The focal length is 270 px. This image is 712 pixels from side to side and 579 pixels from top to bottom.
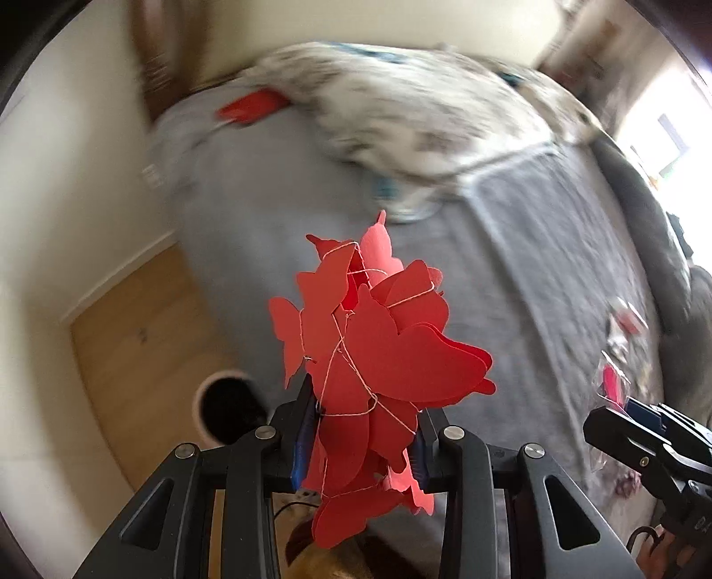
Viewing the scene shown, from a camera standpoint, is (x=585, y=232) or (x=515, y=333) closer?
(x=515, y=333)

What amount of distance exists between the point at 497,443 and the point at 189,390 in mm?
759

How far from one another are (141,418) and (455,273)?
0.889m

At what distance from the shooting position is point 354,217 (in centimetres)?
28.2

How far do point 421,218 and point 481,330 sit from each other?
145 mm

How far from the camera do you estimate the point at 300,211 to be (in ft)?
0.882

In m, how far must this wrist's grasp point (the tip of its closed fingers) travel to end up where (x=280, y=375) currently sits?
0.122

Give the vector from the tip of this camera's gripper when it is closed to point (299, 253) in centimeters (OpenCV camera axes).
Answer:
(-5.5, -8.9, 12.4)

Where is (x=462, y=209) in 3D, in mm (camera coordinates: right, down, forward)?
(139, -132, 326)

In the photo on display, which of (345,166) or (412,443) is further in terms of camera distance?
(345,166)

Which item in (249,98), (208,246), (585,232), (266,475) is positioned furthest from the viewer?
(585,232)

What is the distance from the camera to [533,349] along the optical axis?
0.285m

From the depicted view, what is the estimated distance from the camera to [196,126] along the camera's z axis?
0.283 metres

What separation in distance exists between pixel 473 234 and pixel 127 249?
932 mm

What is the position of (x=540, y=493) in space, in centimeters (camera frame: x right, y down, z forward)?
(4.8, 4.8, 4.7)

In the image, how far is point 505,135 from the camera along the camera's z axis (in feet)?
1.109

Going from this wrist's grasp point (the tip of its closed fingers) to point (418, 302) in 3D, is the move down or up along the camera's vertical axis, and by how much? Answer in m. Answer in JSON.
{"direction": "up", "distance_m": 0.037}

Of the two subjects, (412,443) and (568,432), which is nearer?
(412,443)

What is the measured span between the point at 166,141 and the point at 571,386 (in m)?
0.699

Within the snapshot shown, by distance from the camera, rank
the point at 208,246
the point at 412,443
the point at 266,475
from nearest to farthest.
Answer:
the point at 266,475
the point at 412,443
the point at 208,246

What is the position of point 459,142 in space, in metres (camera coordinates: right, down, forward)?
(0.126, -0.208, 0.277)

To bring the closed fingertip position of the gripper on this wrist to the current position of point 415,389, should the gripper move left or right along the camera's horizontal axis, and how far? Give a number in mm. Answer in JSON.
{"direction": "right", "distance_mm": 19}

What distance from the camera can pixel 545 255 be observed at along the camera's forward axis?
348 millimetres

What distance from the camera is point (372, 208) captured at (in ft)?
0.953

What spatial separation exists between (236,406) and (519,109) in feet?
3.080

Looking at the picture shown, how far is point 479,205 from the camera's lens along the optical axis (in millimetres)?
338

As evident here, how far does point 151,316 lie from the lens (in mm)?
686
